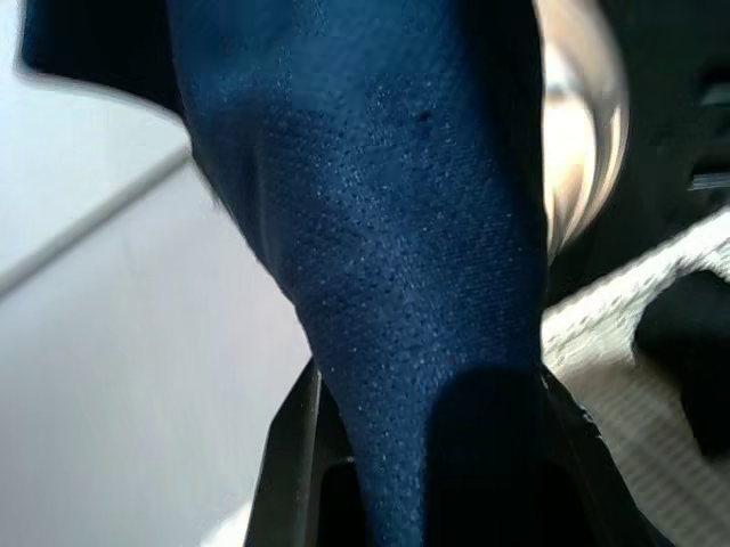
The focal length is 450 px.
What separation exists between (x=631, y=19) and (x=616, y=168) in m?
0.10

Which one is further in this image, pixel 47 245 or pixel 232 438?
pixel 47 245

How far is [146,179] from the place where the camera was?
1.74m

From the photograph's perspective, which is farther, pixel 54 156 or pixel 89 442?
pixel 54 156

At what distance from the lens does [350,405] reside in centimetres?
6.4

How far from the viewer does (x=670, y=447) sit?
0.26 meters

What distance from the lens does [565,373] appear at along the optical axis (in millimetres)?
284

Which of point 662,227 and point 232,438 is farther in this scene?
point 232,438

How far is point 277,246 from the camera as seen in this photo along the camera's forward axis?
68mm

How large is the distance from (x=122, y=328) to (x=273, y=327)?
20.07 inches

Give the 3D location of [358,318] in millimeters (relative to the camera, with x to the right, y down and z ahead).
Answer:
(-1, 5, 61)

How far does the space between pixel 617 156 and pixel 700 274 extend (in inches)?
3.55

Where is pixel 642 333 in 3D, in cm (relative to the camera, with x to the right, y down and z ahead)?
(17.6, 3.4, 28.0)

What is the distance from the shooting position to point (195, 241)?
1309 millimetres

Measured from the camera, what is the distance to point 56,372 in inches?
46.35

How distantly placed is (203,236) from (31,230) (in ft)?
2.67

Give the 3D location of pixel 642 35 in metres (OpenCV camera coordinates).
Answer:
(0.150, -0.132, 0.238)

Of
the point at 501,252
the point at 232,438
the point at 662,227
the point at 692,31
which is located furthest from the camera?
the point at 232,438

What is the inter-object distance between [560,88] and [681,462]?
225 mm

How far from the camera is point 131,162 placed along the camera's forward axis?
1.67 meters

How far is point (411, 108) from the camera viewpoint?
58mm

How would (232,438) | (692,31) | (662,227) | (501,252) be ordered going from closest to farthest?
(501,252) < (692,31) < (662,227) < (232,438)

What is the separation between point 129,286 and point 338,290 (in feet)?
4.64
